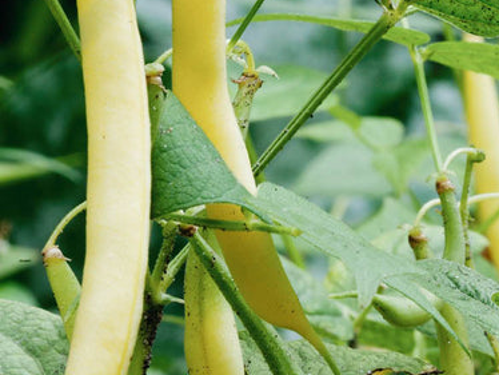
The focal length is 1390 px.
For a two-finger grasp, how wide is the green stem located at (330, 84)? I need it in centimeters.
0.3 centimeters
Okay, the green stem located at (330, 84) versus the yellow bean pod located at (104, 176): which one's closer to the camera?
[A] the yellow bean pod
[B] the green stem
A
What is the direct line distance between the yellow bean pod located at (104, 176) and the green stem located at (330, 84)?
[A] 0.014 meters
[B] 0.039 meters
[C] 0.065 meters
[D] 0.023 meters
C
